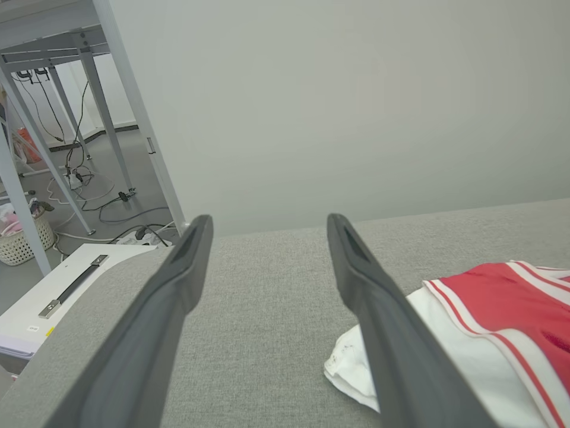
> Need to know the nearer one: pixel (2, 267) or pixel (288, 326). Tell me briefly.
In the depth comparison of pixel (2, 267) and pixel (288, 326), the closer one is pixel (288, 326).
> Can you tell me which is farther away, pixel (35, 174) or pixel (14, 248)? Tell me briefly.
Of pixel (35, 174) and pixel (14, 248), the one farther from the camera is pixel (35, 174).
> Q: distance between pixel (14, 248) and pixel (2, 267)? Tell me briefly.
From pixel (14, 248) to pixel (2, 267) it is 5.2 inches.
